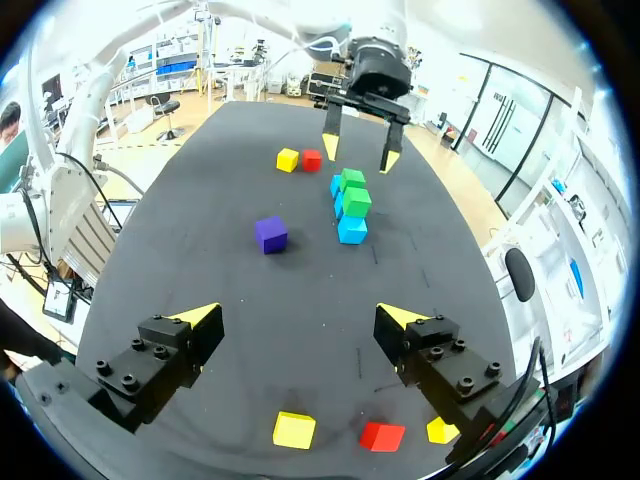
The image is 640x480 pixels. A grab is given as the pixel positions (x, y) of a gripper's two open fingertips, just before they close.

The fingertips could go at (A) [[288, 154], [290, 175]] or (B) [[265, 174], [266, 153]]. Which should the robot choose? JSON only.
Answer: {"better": "A", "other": "misses"}

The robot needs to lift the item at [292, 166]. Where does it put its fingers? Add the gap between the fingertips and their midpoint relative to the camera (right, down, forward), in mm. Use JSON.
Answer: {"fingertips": [[267, 160], [303, 174]], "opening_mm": 77, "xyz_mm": [-39, -122, 376]}

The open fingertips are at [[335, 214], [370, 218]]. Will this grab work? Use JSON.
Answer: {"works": true}

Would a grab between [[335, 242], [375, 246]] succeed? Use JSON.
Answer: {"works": false, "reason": "misses"}

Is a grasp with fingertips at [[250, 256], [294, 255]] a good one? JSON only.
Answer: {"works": false, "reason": "slips"}

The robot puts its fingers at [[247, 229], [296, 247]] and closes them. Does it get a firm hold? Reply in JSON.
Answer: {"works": true}

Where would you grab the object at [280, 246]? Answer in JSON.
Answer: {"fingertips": [[250, 245], [289, 234]]}

